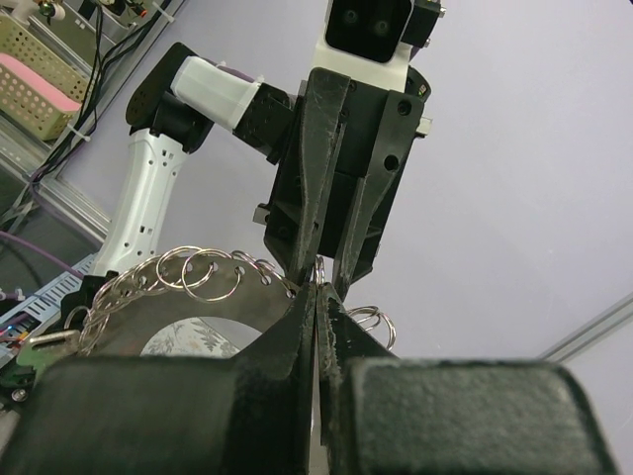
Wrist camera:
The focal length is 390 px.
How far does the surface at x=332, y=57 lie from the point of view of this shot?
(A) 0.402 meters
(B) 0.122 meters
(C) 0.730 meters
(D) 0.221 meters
(D) 0.221 meters
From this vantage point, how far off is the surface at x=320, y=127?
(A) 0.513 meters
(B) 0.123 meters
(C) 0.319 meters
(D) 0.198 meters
(D) 0.198 meters
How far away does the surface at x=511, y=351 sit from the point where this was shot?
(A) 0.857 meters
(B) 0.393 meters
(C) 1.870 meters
(A) 0.857 meters
